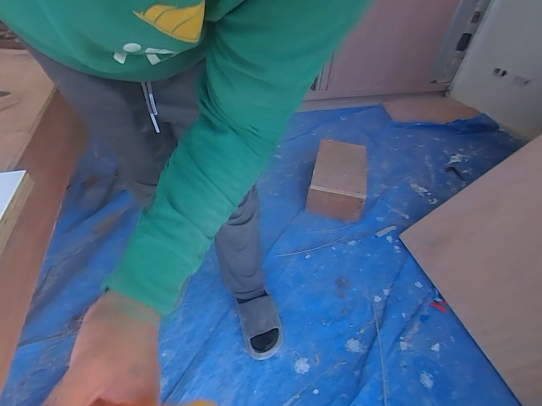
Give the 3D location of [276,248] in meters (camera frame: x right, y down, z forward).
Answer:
(0.023, 0.184, 1.136)

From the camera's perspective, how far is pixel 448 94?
7.121 feet

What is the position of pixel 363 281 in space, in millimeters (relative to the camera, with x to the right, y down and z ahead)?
(334, 285, 1013)

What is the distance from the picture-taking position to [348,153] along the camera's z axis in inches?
54.10

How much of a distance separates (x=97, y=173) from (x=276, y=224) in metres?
0.902

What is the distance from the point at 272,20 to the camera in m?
0.192

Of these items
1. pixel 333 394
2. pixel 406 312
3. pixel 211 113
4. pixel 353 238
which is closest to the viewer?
pixel 211 113

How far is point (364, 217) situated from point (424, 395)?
69.4 centimetres

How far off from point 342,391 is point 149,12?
2.963 feet

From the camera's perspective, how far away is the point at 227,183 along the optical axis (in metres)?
0.300

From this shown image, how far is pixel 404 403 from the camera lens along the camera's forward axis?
760mm

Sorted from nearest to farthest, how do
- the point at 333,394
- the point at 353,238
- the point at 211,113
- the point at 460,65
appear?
the point at 211,113 < the point at 333,394 < the point at 353,238 < the point at 460,65

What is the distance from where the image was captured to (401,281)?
3.356 ft

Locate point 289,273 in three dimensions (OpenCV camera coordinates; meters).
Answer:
(0.067, 0.258, 1.025)

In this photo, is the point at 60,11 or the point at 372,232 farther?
the point at 372,232

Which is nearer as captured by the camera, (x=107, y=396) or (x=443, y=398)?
(x=107, y=396)

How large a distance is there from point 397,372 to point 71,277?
3.512 feet

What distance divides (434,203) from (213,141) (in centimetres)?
129.4

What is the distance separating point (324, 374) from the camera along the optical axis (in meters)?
0.787

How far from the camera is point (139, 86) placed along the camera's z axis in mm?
448

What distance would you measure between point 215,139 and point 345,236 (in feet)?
3.232

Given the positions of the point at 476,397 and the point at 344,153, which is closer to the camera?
the point at 476,397

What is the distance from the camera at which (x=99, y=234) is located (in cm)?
110.3
